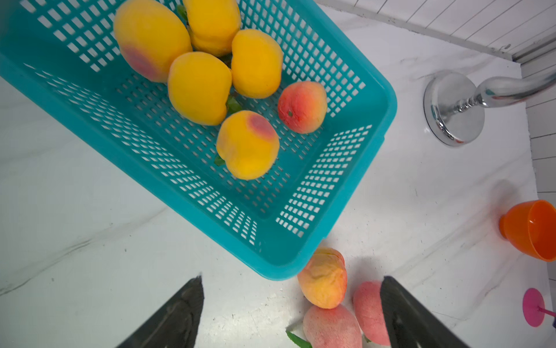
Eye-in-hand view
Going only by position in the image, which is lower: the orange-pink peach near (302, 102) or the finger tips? the finger tips
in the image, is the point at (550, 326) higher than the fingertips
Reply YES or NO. NO
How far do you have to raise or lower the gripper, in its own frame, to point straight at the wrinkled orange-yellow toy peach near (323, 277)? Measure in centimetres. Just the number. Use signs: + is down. +13.0
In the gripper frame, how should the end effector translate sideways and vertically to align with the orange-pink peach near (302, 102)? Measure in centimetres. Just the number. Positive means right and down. (+1.9, -5.3)
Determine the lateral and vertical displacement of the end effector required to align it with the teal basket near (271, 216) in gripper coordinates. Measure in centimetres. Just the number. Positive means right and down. (-2.4, +9.4)
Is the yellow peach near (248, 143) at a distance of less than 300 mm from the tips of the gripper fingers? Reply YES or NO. YES
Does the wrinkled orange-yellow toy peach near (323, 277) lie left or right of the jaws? right
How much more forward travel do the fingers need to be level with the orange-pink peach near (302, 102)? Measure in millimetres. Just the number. 201
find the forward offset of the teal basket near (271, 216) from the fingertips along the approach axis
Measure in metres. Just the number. 0.169
